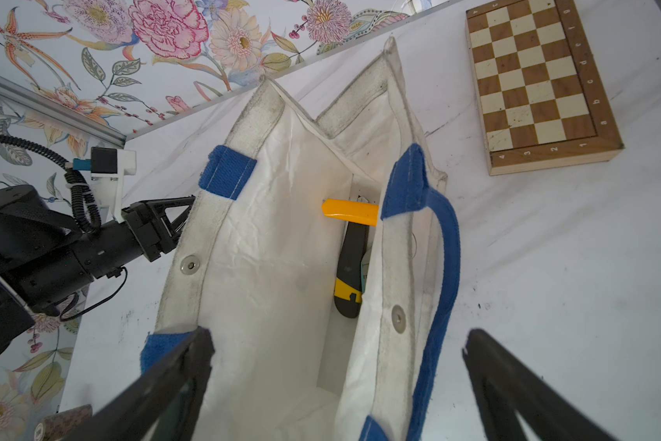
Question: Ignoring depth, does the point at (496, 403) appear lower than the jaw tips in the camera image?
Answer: Yes.

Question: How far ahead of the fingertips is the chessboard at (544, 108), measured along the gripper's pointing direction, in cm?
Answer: Still 26.5 cm.

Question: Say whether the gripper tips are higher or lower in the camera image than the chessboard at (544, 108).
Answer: In the camera image, the gripper tips appear lower than the chessboard at (544, 108).

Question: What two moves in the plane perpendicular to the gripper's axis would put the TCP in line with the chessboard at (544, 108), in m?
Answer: Go 0.247 m right and 0.037 m up.

